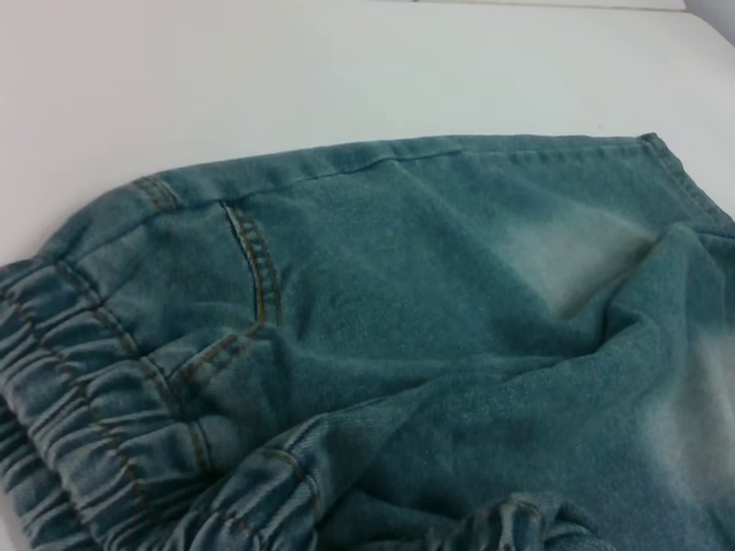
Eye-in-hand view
The segment joining the elastic waist located at [79, 402] and pixel [641, 211] has a length of 37 centimetres.
Looking at the elastic waist located at [79, 402] and pixel [561, 416], what sits nearer the lens is the elastic waist located at [79, 402].
The distance from pixel [561, 416] to pixel [629, 335] is 5 centimetres.
Pixel [629, 335] lies at roughly 32 centimetres from the camera.
From pixel [149, 511] to pixel [666, 274] it is 27 centimetres.
The segment joining pixel [608, 372] and pixel [528, 478] has a length of 6 centimetres.
Along the camera's viewing axis, pixel [149, 511] is 22 centimetres out.
Pixel [528, 478] sits 29 centimetres from the camera.
